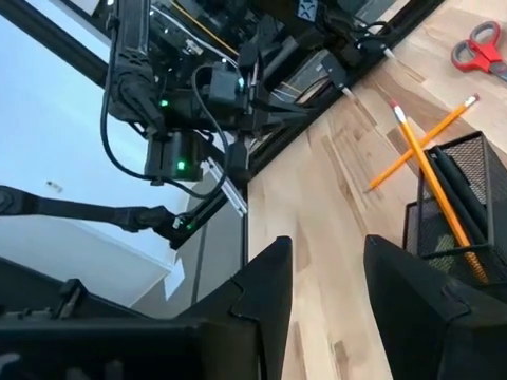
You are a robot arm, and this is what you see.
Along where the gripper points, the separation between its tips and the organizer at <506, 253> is 10.2 cm.
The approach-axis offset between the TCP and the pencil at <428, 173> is 15.9 cm.
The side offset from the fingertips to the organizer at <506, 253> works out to 12.6 cm to the right.
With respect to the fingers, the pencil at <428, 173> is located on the right.
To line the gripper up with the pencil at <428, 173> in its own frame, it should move 8.9 cm to the right and 2.6 cm down.
